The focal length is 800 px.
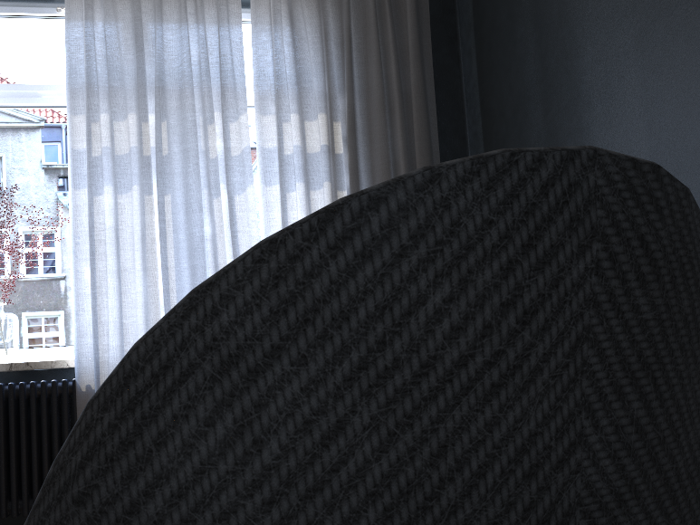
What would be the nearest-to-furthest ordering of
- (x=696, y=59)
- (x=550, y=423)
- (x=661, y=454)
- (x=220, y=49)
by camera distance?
(x=550, y=423)
(x=661, y=454)
(x=696, y=59)
(x=220, y=49)

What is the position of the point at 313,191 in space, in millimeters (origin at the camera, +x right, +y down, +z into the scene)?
(-178, -347, 3940)

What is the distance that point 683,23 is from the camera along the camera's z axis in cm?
263

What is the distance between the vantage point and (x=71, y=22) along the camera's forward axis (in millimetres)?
3832

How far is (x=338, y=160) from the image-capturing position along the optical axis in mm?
3984

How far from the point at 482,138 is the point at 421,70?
474 millimetres

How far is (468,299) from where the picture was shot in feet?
1.18

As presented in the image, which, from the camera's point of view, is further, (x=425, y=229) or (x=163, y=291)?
(x=163, y=291)

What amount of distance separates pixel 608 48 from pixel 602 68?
0.25 feet

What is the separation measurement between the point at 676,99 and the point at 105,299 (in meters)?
2.49

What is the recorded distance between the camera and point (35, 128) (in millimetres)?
4095

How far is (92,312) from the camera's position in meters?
3.62

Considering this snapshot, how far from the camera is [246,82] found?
4385mm

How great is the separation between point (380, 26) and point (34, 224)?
199 cm

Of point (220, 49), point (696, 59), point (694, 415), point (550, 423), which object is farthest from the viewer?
point (220, 49)

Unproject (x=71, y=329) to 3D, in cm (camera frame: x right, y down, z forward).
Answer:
(-140, 33, 399)

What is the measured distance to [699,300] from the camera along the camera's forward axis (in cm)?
45

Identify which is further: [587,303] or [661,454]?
[661,454]

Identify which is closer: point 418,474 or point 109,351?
point 418,474

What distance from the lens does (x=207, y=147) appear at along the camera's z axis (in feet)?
12.6

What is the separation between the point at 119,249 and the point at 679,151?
2389 millimetres

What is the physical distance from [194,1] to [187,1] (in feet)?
0.10

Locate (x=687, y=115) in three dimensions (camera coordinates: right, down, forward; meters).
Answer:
(1.08, -0.47, 2.62)
